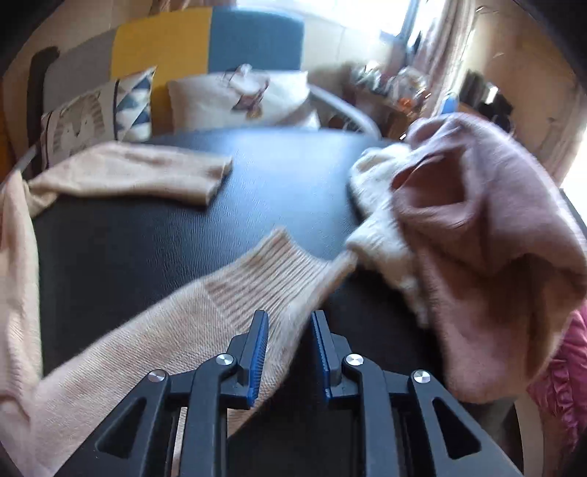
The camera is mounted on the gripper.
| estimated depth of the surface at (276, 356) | 12 centimeters |
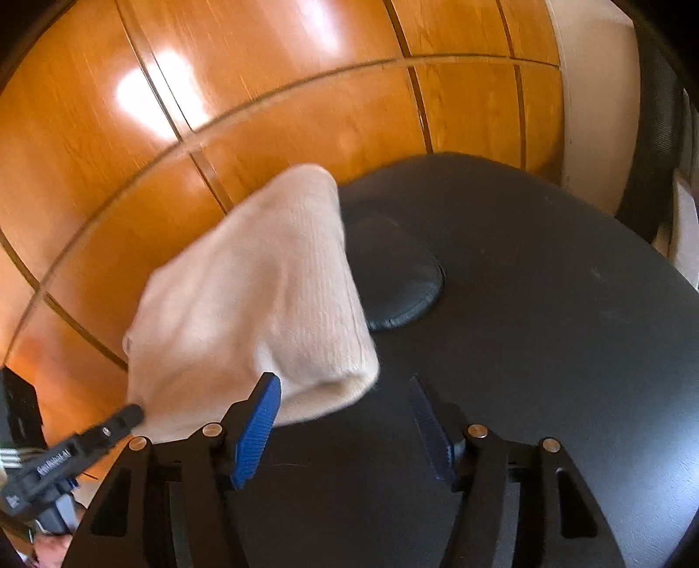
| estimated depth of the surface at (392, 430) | 15 centimeters |
